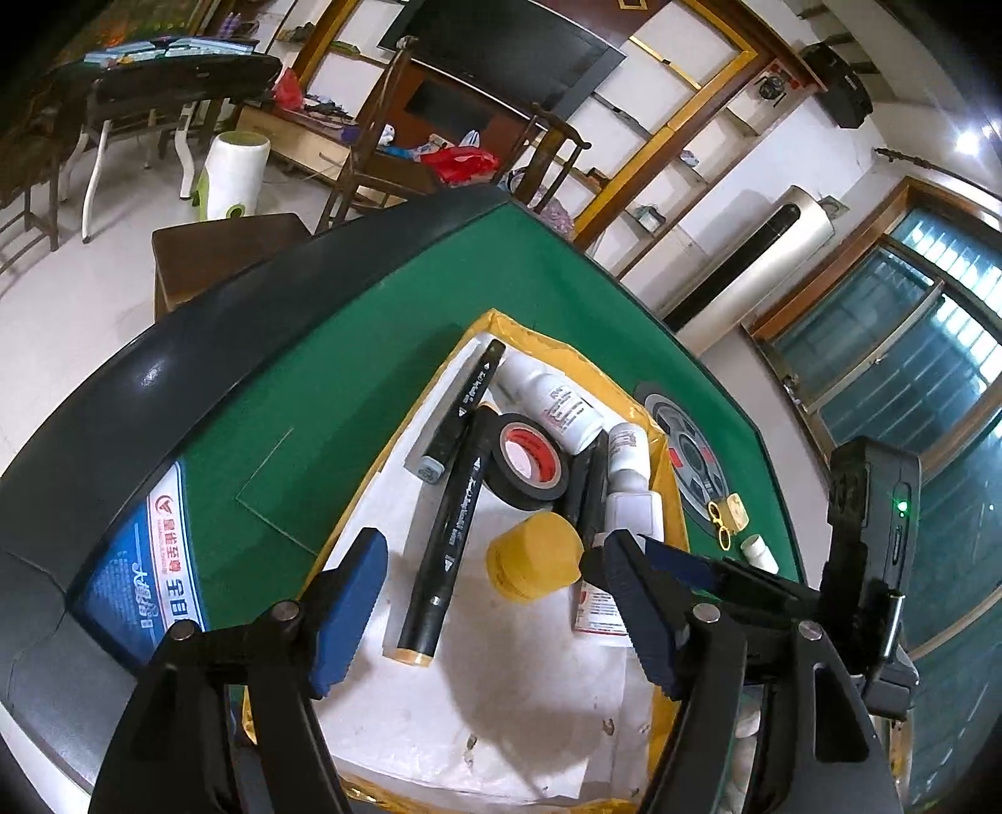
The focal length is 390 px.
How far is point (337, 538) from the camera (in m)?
0.136
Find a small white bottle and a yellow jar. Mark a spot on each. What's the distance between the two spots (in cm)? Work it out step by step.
Small white bottle: at (759, 555), depth ≈ 36.8 cm
Yellow jar: at (533, 558), depth ≈ 16.5 cm
Gap in the image plane ≈ 31.8 cm
Depth gap = 36.8 − 16.5 = 20.3 cm
Straight-line distance = √(gap in the image plane² + depth gap²) = √(31.8² + 20.3²) = 37.7 cm
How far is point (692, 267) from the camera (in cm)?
205.4
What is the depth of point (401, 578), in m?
0.154
